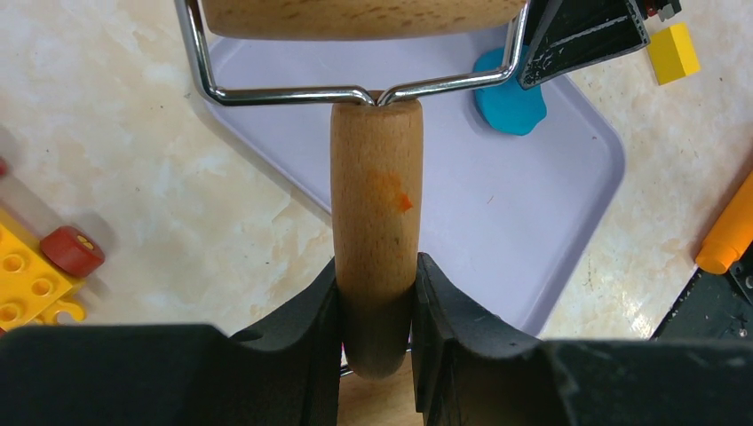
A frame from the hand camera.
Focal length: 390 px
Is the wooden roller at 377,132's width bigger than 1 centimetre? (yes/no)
yes
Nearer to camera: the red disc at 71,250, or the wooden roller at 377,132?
the wooden roller
